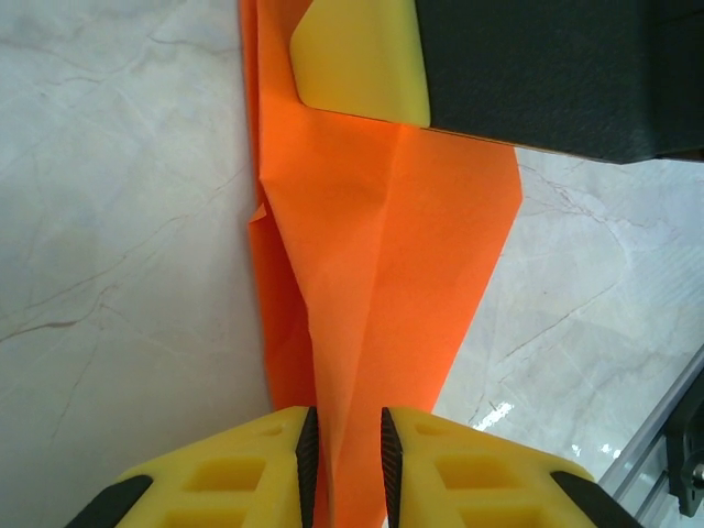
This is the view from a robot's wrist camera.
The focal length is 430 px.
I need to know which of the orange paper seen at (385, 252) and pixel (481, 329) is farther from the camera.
pixel (481, 329)
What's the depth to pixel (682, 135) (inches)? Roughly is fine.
approx. 3 inches
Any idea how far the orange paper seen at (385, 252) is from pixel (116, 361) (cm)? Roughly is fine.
approx. 7 centimetres
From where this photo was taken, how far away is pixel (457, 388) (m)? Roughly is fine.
approx. 0.14 metres
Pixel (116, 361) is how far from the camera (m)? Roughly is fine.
approx. 0.08 metres
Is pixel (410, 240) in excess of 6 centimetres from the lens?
yep
